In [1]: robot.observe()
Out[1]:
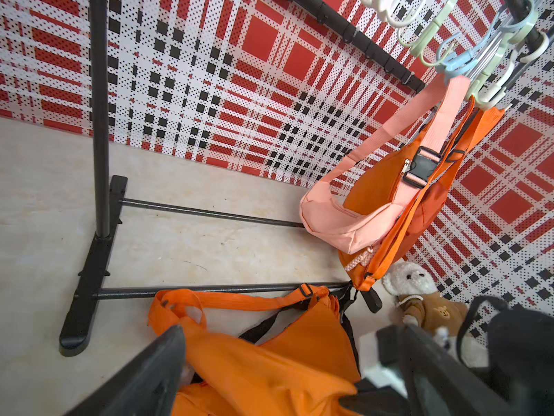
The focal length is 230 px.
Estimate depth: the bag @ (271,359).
Approx. 25.9 cm
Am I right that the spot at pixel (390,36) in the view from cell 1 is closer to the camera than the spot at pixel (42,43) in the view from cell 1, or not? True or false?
False
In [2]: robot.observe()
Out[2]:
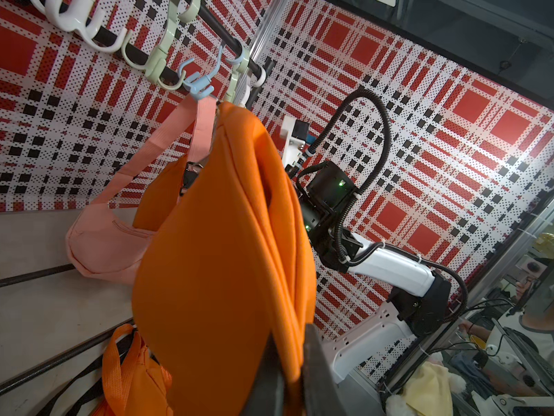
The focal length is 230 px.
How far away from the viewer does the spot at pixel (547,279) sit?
Approx. 46.2 cm
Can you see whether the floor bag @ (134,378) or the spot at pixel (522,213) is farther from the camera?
The spot at pixel (522,213)
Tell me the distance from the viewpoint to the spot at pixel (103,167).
Approx. 74.4 cm
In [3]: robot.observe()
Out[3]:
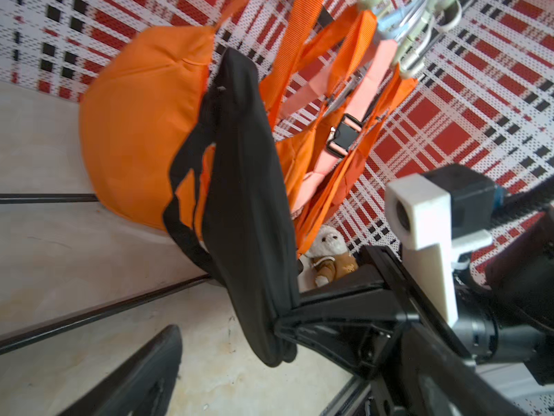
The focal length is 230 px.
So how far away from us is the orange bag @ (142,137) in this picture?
Approx. 23.0 cm
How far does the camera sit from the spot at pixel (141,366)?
Approx. 7.6 cm
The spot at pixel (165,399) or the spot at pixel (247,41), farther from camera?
The spot at pixel (247,41)
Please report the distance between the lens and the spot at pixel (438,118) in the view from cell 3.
Approx. 66.9 cm
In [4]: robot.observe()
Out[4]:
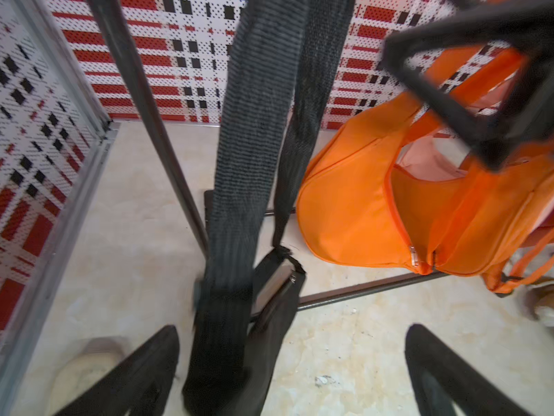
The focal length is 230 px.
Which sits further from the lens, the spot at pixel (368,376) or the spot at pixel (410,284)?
The spot at pixel (410,284)
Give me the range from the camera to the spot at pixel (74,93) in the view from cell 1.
Approx. 54.1 cm
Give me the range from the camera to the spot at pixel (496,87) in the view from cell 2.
Approx. 61.4 cm
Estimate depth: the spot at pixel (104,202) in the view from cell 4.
Approx. 48.7 cm
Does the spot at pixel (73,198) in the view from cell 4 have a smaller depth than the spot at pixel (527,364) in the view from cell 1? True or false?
False
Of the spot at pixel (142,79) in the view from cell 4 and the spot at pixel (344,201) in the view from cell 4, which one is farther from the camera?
The spot at pixel (344,201) in the view from cell 4
